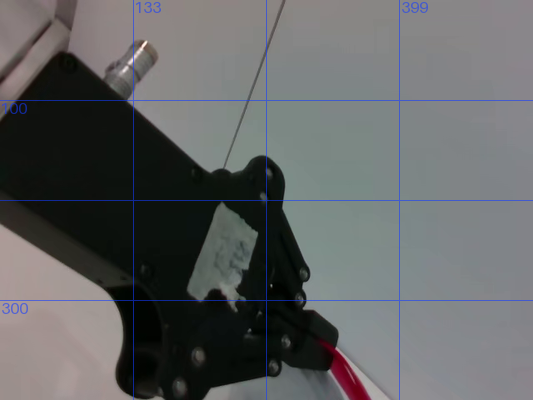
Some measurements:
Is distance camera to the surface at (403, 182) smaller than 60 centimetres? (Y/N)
Y
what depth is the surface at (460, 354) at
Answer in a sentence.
The camera is separated from the surface at (460, 354) by 37.8 centimetres.
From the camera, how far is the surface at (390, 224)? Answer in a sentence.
From the viewpoint of this photo, the surface at (390, 224) is 40.8 centimetres away.
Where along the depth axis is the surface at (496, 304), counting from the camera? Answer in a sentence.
From where the picture was taken, the surface at (496, 304) is about 35.5 centimetres away.
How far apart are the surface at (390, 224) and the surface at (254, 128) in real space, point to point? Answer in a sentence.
The distance of the surface at (390, 224) from the surface at (254, 128) is about 17.6 centimetres.
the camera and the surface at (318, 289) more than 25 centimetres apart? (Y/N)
Y
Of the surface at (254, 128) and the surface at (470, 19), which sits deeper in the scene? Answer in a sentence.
For the surface at (254, 128) versus the surface at (470, 19), the deeper object is the surface at (254, 128).
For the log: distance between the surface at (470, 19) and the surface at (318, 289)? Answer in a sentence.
The distance separating the surface at (470, 19) and the surface at (318, 289) is roughly 25.4 centimetres.
